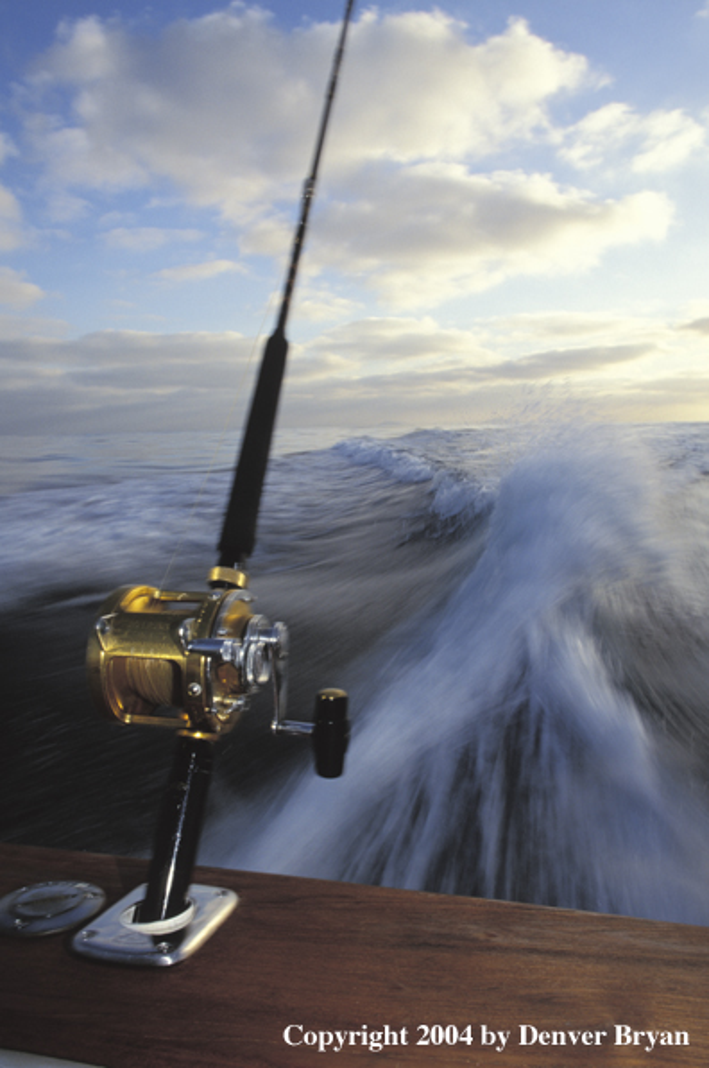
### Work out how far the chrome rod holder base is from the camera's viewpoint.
Roughly 548 millimeters from the viewpoint.

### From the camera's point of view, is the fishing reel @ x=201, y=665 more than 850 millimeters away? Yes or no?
No

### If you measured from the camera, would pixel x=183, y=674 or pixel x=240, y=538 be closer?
Looks like pixel x=183, y=674.

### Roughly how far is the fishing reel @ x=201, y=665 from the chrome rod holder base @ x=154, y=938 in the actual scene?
The distance is about 192 millimeters.

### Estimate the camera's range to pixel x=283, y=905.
I'd estimate 610 millimeters.

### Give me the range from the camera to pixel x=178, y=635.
I'd say 512 millimeters.

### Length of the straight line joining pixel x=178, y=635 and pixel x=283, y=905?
Around 237 millimeters.

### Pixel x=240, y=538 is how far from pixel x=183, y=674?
Looks like 140 millimeters.

